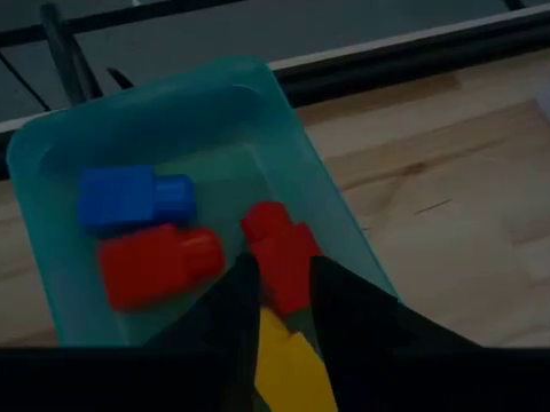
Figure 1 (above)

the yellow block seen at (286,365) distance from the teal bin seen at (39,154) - 5.9 inches.
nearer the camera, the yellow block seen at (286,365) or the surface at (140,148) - The yellow block seen at (286,365).
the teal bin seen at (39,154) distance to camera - 6.6 inches.
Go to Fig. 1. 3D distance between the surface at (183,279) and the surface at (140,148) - 3.0 inches.
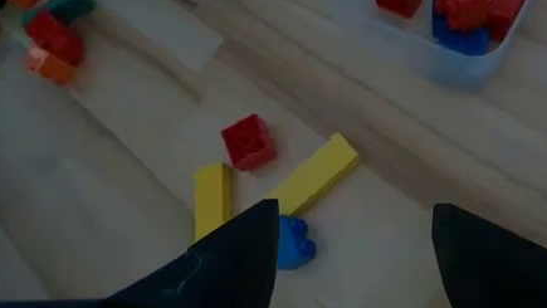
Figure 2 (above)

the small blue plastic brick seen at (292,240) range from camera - 10.6 inches.
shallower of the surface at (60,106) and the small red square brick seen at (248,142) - The small red square brick seen at (248,142).
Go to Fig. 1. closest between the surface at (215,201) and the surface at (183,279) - The surface at (183,279).
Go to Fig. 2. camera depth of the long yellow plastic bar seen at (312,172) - 11.6 inches.
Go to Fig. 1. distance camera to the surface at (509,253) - 9.3 inches.
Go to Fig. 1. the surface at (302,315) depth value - 7.6 inches.
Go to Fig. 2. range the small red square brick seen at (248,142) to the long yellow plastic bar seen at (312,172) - 2.3 inches.
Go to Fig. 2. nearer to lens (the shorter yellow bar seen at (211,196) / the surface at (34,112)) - The shorter yellow bar seen at (211,196).
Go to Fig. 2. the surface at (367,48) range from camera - 12.6 inches.
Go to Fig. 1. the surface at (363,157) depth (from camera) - 9.7 inches.
